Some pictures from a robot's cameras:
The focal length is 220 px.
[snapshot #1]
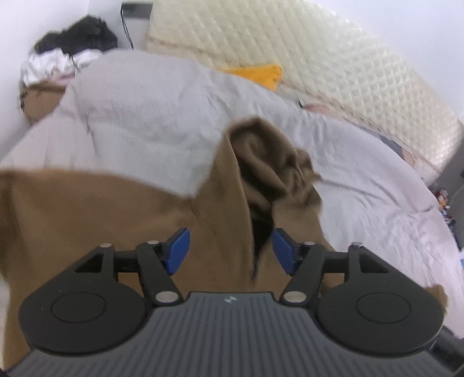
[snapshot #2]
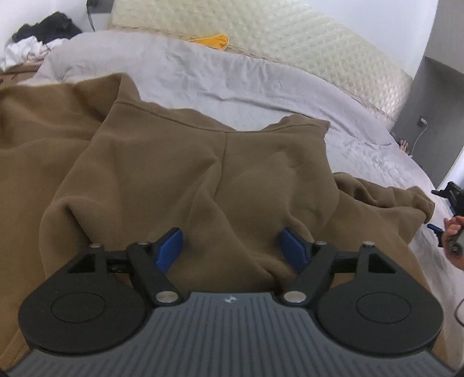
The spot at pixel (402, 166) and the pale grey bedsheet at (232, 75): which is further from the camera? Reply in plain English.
The spot at pixel (402, 166) sits farther back.
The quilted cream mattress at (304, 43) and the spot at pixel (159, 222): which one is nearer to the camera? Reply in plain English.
It's the spot at pixel (159, 222).
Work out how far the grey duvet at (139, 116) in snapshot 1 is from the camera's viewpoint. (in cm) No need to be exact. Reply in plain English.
55 centimeters or so.
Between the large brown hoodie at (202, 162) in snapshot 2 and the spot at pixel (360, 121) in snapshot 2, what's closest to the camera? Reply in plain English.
The large brown hoodie at (202, 162) in snapshot 2 is closest.
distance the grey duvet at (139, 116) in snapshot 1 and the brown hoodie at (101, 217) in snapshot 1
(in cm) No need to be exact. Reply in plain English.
It's about 33 centimeters.
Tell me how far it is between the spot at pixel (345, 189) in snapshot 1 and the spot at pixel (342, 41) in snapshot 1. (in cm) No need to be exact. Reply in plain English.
Approximately 65 centimeters.
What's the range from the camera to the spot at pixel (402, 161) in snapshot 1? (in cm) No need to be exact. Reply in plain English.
71 centimeters.
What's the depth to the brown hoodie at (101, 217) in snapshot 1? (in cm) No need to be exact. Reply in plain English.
Roughly 32 centimeters from the viewpoint.
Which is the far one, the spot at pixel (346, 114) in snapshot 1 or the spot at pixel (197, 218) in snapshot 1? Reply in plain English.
My answer is the spot at pixel (346, 114) in snapshot 1.
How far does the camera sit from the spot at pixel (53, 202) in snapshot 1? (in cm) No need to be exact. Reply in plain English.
Its depth is about 29 centimeters.
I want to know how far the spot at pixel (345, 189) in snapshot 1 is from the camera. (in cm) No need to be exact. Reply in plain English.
The camera is 62 centimeters from the spot at pixel (345, 189) in snapshot 1.
